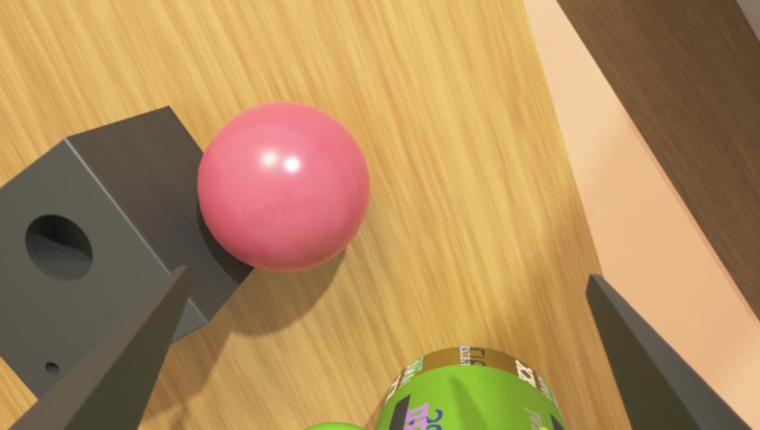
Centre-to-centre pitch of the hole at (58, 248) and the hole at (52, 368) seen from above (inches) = 1.8
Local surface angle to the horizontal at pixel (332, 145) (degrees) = 65
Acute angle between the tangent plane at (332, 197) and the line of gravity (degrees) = 40
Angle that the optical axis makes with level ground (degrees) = 69
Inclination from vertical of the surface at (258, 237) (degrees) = 74
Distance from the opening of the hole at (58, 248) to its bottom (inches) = 0.6
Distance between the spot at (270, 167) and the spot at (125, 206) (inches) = 1.9
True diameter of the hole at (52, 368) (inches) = 0.2
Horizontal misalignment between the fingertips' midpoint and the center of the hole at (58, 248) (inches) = 4.3
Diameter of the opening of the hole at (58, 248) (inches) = 0.9
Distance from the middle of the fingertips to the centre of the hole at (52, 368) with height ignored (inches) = 5.2
